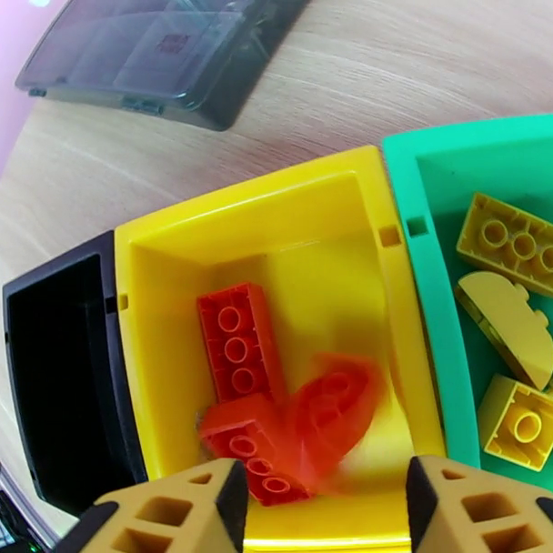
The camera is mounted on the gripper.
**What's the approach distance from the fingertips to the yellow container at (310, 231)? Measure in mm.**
~122 mm

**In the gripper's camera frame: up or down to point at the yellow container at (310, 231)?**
up

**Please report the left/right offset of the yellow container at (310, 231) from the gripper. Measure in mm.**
left: 7 mm

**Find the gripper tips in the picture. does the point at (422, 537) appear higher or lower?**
lower

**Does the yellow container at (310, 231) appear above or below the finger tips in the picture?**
above

